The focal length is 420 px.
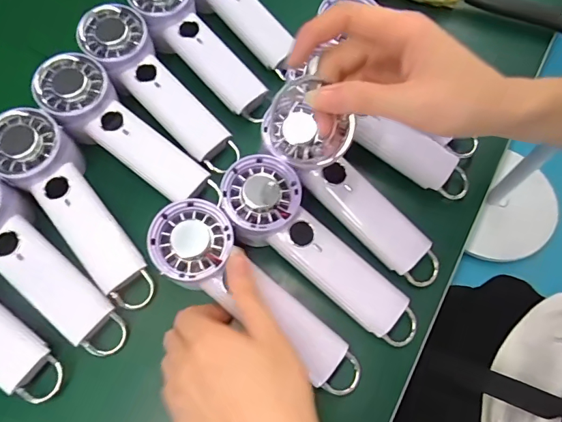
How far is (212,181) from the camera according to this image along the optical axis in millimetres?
386

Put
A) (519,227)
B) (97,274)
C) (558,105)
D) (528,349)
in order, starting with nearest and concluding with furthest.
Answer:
(558,105), (97,274), (528,349), (519,227)

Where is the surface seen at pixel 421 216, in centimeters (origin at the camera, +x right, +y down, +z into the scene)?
(13.0, 0.5, 39.1)

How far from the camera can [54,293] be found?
0.339m

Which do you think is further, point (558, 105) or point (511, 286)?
point (511, 286)

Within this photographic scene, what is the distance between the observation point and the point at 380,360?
355 millimetres

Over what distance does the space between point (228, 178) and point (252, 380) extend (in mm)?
151

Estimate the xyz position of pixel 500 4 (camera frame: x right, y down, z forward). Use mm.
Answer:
(241, -226, 461)

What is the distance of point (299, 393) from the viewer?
0.260 metres

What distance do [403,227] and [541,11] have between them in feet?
1.013

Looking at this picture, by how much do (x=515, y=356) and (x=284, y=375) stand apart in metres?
0.274

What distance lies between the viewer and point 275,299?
0.331m

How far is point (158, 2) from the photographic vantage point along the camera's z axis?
41.1 centimetres

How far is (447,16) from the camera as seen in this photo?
0.481 m

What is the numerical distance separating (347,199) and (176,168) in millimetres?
156

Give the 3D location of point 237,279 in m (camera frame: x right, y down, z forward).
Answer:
(-0.030, 0.047, 0.290)

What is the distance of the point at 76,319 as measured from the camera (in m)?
0.337

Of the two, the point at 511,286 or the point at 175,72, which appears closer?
the point at 175,72

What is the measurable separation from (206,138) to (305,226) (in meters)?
0.134

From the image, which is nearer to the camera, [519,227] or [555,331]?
[555,331]

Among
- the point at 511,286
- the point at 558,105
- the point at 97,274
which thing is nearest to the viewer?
the point at 558,105

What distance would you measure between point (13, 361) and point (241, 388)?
0.653 feet

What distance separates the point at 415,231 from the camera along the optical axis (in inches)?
13.78
